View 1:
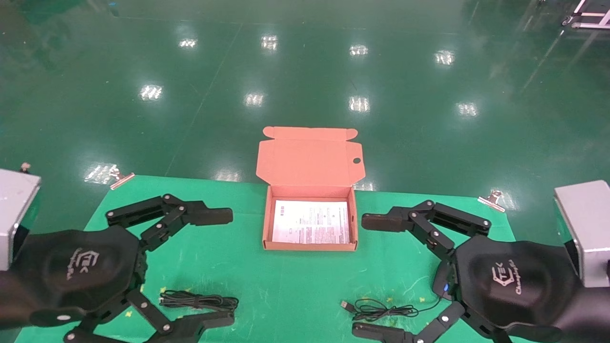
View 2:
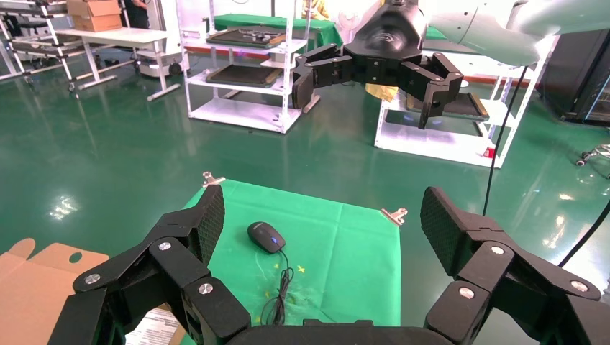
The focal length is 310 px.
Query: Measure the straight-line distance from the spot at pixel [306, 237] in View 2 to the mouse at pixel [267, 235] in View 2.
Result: 0.102 metres
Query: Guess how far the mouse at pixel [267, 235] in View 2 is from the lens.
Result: 0.723 metres
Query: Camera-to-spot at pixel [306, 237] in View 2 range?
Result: 0.771 metres
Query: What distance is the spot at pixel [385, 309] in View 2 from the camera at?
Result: 0.619 metres
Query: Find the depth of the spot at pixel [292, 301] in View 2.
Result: 0.619 metres
